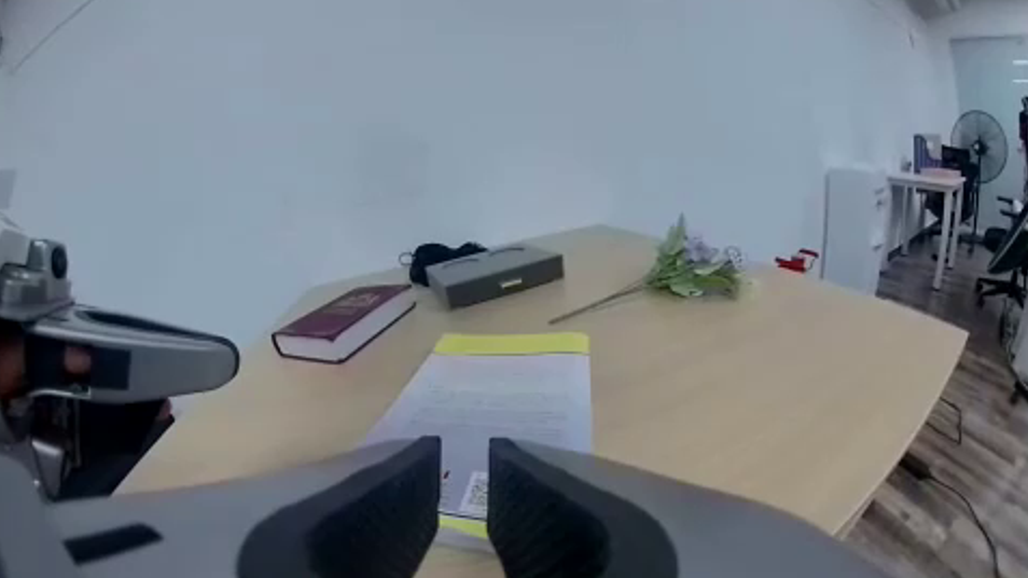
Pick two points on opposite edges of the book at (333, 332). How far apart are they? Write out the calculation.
True span ~ 25.2 cm
Endpoints: (288, 357), (413, 289)
Apparent span = sqrt((413 - 288)**2 + (357 - 289)**2) = 142 px
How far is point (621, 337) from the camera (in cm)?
38.0
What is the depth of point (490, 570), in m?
0.155
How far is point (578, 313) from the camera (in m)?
0.468
